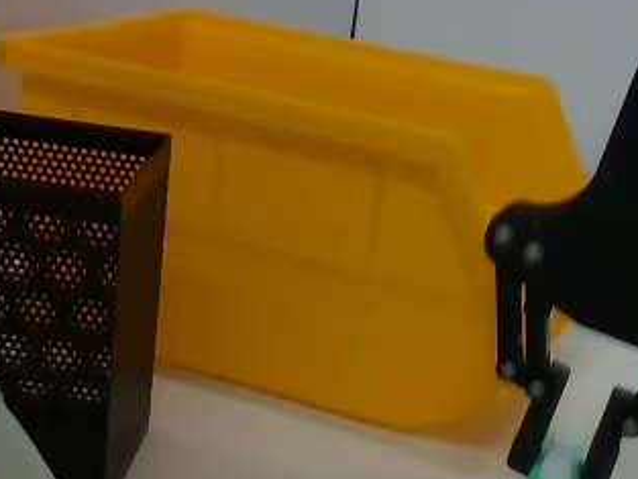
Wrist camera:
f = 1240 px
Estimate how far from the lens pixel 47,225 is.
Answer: about 13.9 inches
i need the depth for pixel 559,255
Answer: about 12.8 inches
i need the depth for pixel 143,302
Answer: about 15.7 inches
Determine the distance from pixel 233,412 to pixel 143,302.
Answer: about 3.4 inches
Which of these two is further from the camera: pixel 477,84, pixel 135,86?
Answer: pixel 477,84
